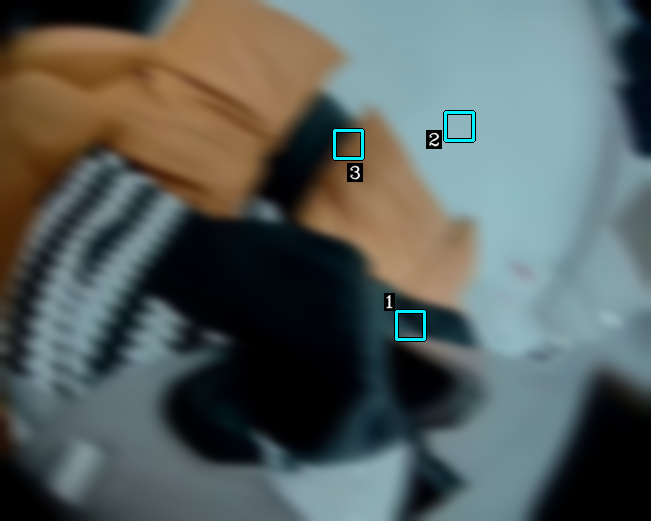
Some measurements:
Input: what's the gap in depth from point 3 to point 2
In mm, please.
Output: 78 mm more distance.
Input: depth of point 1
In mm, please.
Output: Estimated at 299 mm.
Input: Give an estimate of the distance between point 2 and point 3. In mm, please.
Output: Just about 467 mm.
